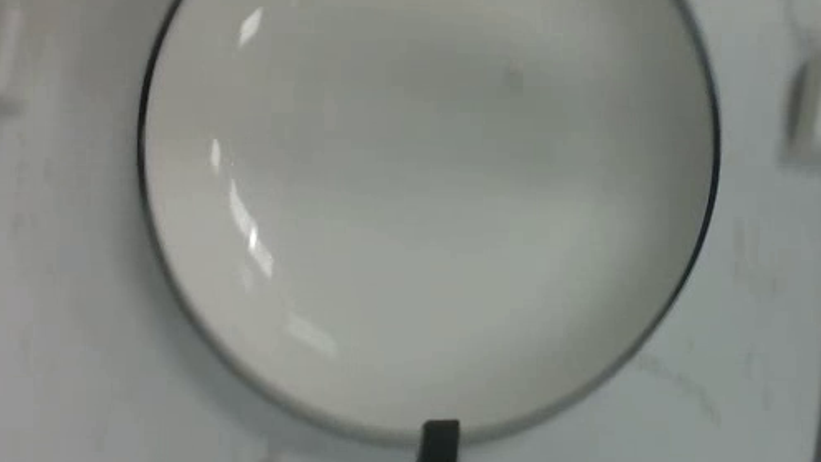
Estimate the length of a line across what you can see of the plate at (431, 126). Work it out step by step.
True size: about 17.7 cm
Edges: (139, 156), (717, 156)
Size in the image = 717 - 139 = 578 px
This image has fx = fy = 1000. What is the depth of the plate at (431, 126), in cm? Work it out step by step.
Distance from the camera = focal length * true size / size in the image = 1000 * 17.7 / 578 = 30.6 cm
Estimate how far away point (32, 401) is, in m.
0.334
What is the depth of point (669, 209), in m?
0.327
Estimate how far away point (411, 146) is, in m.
0.333
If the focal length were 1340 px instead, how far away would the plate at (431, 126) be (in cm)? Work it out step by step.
Distance from the camera = focal length * true size / size in the image = 1340 * 17.7 / 578 = 41.0 cm
